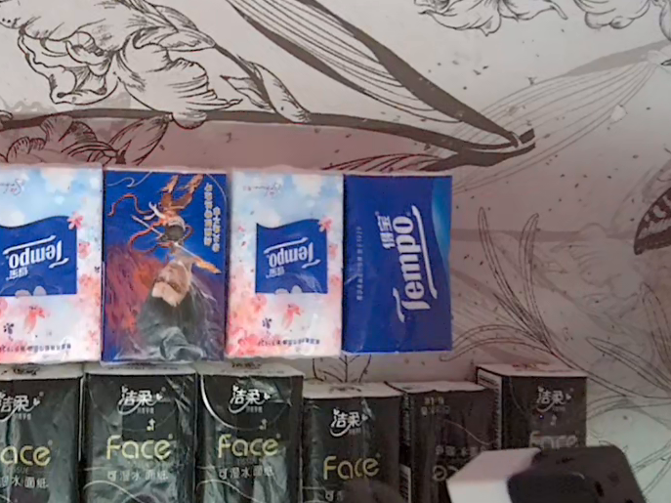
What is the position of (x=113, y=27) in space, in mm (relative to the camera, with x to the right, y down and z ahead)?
(-96, -92, 271)

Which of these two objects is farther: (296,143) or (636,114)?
(636,114)

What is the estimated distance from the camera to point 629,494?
25.7cm

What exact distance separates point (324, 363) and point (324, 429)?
3.1cm

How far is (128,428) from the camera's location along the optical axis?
0.270m

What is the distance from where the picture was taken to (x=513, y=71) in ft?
1.197

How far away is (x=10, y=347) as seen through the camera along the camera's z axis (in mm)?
240

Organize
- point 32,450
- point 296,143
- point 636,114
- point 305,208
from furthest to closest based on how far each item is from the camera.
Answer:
point 636,114
point 296,143
point 305,208
point 32,450

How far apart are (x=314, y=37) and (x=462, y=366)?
6.55 inches

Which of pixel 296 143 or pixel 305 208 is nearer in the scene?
pixel 305 208

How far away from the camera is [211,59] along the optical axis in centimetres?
29.4

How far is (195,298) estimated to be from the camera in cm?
27.1

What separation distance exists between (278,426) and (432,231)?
0.103m

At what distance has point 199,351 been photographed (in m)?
0.274

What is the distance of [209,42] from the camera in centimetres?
29.2

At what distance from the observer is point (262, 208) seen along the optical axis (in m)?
0.281

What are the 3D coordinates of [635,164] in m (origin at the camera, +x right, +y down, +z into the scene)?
(0.146, -0.046, 0.401)

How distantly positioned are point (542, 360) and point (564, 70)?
13.7 cm

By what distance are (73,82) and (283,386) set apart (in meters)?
0.154

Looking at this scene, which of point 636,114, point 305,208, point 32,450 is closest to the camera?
point 32,450

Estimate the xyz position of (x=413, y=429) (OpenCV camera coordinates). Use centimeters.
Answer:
(2.9, 7.1, 33.1)

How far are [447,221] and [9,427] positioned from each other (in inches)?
8.02
